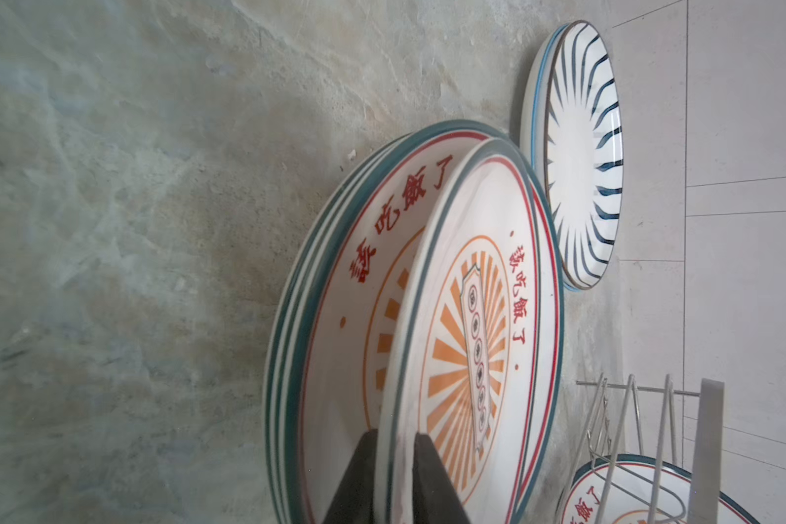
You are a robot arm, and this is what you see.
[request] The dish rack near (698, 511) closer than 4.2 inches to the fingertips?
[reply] no
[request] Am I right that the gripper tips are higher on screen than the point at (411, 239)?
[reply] no
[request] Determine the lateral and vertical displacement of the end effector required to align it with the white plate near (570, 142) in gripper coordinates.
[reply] right 6.1 inches / up 1.7 inches
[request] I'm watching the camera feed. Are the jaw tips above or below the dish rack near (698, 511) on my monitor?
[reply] above
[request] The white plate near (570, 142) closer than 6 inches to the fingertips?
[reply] no
